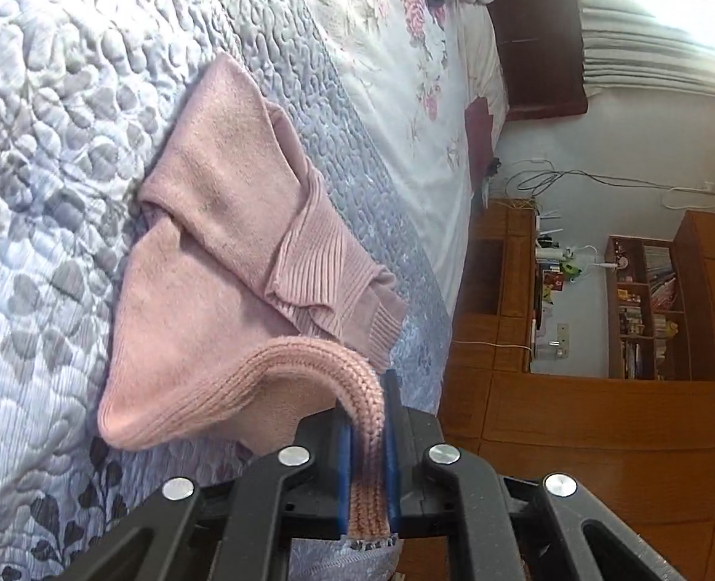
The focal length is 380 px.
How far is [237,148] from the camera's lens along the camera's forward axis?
29.8cm

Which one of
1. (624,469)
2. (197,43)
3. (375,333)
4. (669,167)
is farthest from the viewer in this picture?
(669,167)

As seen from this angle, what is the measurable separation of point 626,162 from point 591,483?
5.968 ft

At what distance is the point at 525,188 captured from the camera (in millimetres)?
2235

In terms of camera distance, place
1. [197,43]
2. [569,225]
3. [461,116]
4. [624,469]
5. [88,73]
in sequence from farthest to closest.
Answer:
[569,225] → [624,469] → [461,116] → [197,43] → [88,73]

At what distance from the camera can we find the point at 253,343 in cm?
34.6

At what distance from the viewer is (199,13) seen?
234 millimetres

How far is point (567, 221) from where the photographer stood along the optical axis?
7.750 feet

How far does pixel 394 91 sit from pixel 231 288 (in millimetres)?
530

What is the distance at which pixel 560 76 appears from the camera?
1405 millimetres

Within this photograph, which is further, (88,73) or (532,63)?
(532,63)

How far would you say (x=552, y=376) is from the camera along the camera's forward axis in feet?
5.61

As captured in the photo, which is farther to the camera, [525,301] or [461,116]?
[525,301]

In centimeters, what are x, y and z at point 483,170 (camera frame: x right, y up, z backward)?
(50.3, 47.7, -139.4)

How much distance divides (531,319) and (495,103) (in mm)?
1158

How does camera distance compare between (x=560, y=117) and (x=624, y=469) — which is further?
(x=560, y=117)

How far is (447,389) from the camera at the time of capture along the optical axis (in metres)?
1.87

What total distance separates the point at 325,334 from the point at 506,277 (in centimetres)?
191.2

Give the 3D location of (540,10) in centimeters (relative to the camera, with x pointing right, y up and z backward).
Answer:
(78.7, 121.1, -115.5)

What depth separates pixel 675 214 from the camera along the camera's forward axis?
6.261 ft

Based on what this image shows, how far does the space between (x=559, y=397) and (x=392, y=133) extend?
1.60m

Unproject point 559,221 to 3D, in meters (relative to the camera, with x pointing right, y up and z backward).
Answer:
(1.437, 0.486, -2.390)

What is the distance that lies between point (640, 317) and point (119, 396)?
2.77 m
